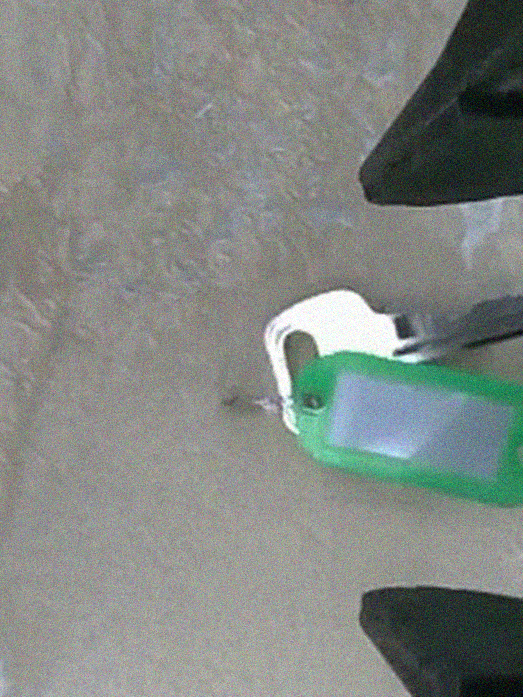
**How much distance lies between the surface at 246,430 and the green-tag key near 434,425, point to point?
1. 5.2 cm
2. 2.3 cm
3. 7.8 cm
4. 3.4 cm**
4

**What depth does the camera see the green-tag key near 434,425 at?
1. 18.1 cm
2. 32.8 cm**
1

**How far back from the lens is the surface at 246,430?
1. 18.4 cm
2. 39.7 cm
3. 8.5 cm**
1

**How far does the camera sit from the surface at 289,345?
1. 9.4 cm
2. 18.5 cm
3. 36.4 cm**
2

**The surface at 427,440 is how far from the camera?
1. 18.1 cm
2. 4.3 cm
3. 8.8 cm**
1

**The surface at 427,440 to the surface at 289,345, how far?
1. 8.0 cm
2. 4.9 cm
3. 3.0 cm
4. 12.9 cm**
3

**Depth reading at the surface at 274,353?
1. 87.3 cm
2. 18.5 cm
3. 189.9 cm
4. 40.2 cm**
2

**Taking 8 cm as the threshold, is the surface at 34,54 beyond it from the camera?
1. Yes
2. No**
1

